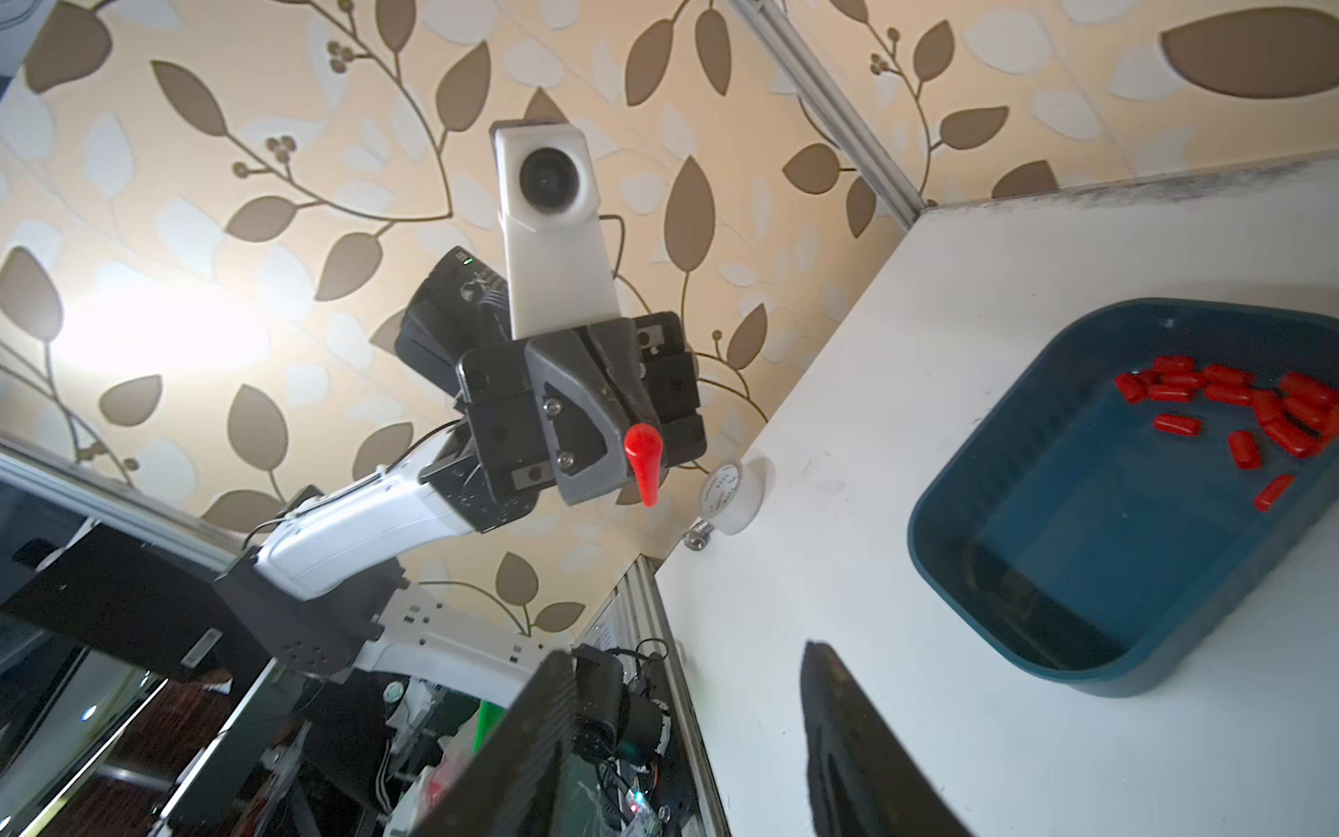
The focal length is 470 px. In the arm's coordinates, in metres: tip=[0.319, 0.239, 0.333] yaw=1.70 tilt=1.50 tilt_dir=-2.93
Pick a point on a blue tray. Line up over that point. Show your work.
Blue tray: at (943, 535)
Going straight down, the gripper lands: below the picture
Offset right in the picture ≈ -0.004 m
Offset up in the picture ≈ 0.225 m
Picture right, in the arm's axes = (cos(yaw), sin(yaw)) = (cos(1.70), sin(1.70)) = (-0.129, 0.992)
Picture up, in the arm's axes = (-sin(yaw), cos(yaw)) = (-0.992, -0.129)
Move = offset right × picture right + offset up × picture up = -0.004 × (-0.129, 0.992) + 0.225 × (-0.992, -0.129) = (-0.223, -0.033) m
Target = tip + move = (0.319, 0.239) + (-0.223, -0.033) = (0.096, 0.206) m
Length of the move = √((-0.223)² + (-0.033)²) = 0.225 m
Lined up already (within 0.02 m)? 0.225 ≥ 0.02, so no
